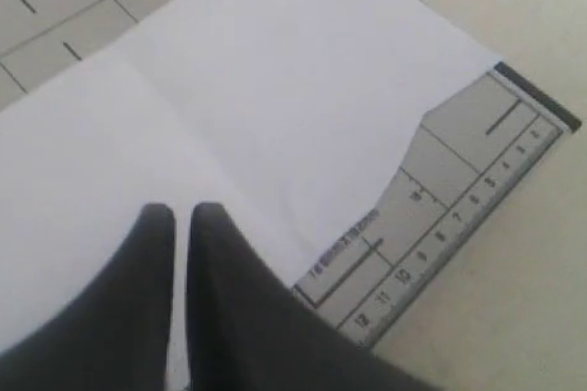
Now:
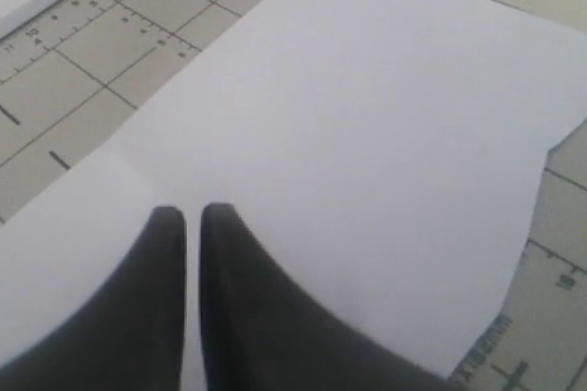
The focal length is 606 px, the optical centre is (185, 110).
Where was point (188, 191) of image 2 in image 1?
[175, 98]
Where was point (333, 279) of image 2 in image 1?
[272, 173]
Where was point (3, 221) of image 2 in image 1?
[25, 91]
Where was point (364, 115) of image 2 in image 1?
[309, 62]
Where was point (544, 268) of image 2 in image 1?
[405, 186]
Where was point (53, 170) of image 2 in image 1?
[67, 58]
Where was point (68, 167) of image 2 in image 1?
[79, 58]
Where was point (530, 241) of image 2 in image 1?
[401, 169]
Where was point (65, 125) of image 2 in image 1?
[75, 22]
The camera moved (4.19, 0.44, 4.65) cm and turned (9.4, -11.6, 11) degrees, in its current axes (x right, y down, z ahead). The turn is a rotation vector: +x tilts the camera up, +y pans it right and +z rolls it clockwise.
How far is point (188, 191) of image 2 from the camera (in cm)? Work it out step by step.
Same point in image 1: (175, 98)
Lens distortion: small
Without the rotation = (175, 98) rotated by (-9.4, 11.6, -11) degrees = (307, 189)
Parallax in x = 307 - 188 = 119 px
Pixels from centre = 307 - 185 = 122 px
Depth = (focal length · move right - pixels from centre · move ahead) / parallax = (606 · 4.19 - 122 · 4.65) / 119 = (2539.14 - 567.3) / 119 = 1971.84 / 119 = 16.6 cm
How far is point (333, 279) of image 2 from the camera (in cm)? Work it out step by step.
Same point in image 1: (272, 173)
Lens distortion: small
Without the rotation = (272, 173) rotated by (-9.4, 11.6, -11) degrees = (429, 250)
Parallax in x = 429 - 333 = 96 px
Pixels from centre = 429 - 185 = 244 px
Depth = (focal length · move right - pixels from centre · move ahead) / parallax = (606 · 4.19 - 244 · 4.65) / 96 = (2539.14 - 1134.6) / 96 = 1404.54 / 96 = 14.6 cm
